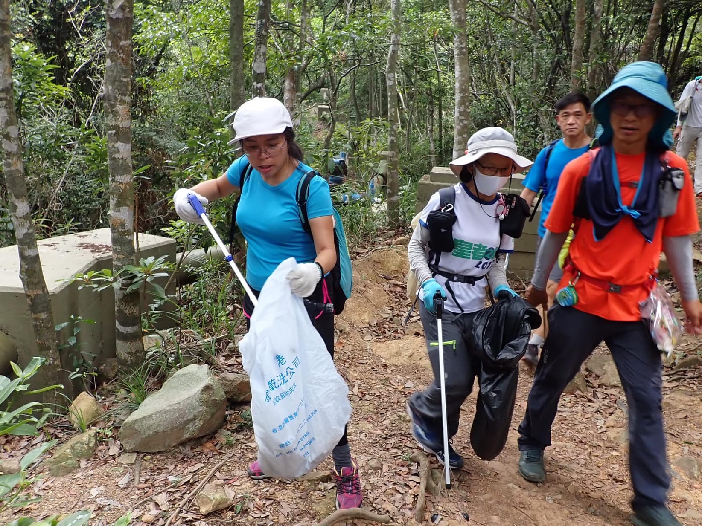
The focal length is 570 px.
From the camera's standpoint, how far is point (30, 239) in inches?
151

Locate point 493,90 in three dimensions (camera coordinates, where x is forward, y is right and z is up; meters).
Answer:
(12.93, 3.19, 3.87)

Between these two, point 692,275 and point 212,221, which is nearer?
point 692,275

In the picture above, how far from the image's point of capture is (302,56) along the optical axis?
7.26 meters

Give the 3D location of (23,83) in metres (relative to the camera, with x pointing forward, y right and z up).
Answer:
(8.55, -4.87, 2.67)

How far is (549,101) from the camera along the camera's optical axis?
36.4 feet

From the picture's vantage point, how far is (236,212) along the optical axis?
2.80 metres

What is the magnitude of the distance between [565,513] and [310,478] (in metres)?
1.37

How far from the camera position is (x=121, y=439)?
350 cm

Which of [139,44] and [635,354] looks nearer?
[635,354]

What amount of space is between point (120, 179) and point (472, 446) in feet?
9.52

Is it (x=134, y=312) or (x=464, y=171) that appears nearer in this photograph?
(x=464, y=171)

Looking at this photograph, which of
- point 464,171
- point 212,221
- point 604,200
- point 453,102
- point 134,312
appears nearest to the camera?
point 604,200

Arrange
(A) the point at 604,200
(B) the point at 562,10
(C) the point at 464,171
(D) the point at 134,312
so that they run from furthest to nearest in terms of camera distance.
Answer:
1. (B) the point at 562,10
2. (D) the point at 134,312
3. (C) the point at 464,171
4. (A) the point at 604,200

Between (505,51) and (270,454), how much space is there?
1205 centimetres

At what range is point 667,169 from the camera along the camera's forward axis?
253cm

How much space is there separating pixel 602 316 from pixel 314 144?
188 inches

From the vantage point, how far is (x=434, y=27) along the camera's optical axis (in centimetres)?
1204

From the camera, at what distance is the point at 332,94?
9110mm

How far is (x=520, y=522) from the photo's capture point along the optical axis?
285 centimetres

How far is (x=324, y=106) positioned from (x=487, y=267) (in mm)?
8394

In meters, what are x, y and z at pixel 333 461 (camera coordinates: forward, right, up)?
(3.05, -0.09, -1.07)

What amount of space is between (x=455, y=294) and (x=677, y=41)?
1250 cm
